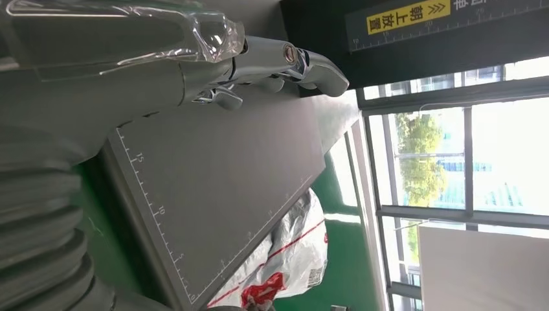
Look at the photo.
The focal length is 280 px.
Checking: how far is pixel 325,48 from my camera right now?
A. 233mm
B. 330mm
B

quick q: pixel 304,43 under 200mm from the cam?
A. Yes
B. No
B

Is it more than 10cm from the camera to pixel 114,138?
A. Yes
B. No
A

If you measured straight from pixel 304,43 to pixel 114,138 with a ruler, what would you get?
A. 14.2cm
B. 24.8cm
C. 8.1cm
B

